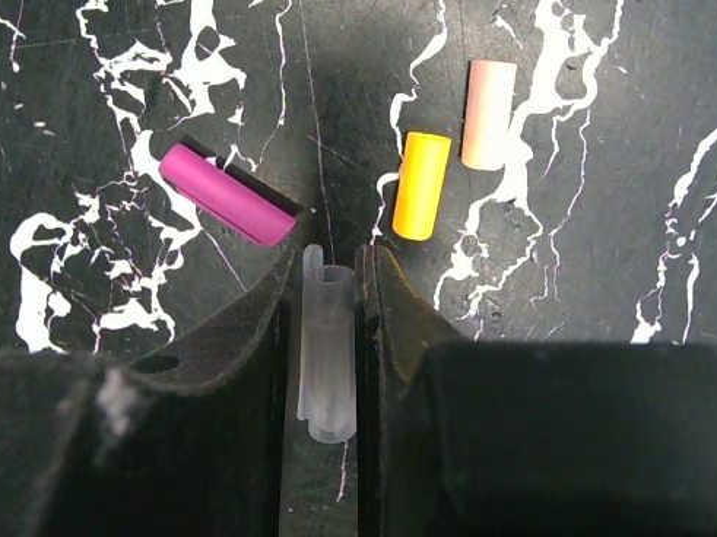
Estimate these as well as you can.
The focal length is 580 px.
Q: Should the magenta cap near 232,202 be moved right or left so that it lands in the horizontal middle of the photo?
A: right
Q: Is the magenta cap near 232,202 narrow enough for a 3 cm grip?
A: yep
